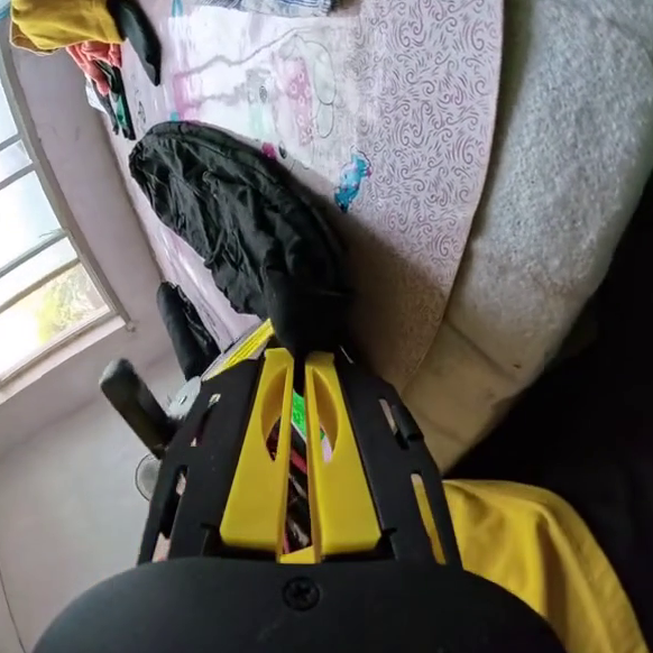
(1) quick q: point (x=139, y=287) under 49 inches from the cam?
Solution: Nope.
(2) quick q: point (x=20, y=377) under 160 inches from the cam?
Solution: Yep.
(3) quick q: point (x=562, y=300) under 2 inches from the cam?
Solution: Nope.
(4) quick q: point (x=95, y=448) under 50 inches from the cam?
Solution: Nope.
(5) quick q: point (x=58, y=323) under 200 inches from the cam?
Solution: Yep.
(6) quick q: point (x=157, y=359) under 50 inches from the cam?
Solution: Nope.
